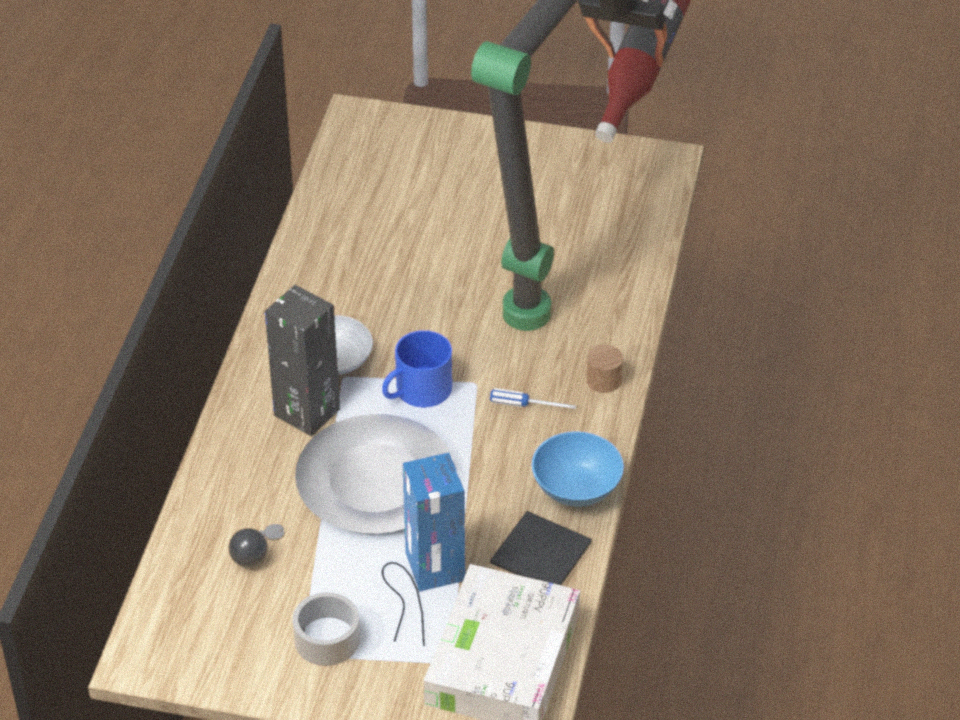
The scene depth at the spot at pixel 539,30 is 3.28 m.
The scene depth at the cylinder at pixel 604,368 is 3.53 m.
The scene depth at the box at pixel 502,647 is 3.15 m.
The scene depth at the bottle at pixel 637,66 is 3.72 m.
The scene depth at the spot at pixel 240,288 is 4.00 m.
